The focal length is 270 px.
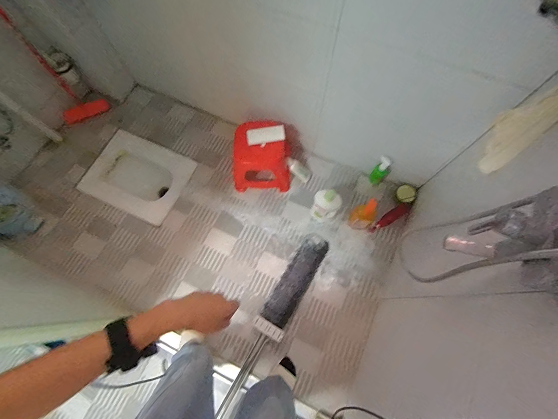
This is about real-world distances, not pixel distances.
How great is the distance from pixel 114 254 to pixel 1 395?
1289 mm

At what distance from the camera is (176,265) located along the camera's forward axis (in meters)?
1.366

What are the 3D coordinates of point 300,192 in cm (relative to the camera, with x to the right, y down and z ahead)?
(11.5, -9.4, 147.8)

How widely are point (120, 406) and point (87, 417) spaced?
14.4 cm

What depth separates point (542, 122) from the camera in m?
0.657

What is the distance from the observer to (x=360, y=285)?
1327 mm

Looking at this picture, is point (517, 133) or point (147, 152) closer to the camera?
point (517, 133)

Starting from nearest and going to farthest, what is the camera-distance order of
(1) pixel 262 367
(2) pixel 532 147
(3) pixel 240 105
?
(2) pixel 532 147, (1) pixel 262 367, (3) pixel 240 105

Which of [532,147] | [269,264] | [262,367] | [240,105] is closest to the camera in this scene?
[532,147]

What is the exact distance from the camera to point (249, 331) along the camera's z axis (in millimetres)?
1247

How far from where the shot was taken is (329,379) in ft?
3.887

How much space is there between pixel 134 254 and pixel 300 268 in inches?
33.11

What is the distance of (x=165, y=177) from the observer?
5.211 feet

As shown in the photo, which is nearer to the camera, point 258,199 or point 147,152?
point 258,199

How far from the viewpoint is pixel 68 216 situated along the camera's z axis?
4.898 feet

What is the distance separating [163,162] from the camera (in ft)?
5.317

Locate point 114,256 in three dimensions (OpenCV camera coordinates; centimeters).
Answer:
(-85.4, 24.4, 142.3)

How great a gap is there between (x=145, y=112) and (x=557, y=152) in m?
1.916

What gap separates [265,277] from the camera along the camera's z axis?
1.324 metres

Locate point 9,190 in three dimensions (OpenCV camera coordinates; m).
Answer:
(-1.271, -0.088, 1.293)

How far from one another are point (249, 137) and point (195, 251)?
0.632 metres

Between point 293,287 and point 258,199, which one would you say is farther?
point 258,199

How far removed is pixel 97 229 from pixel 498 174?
173.8 centimetres
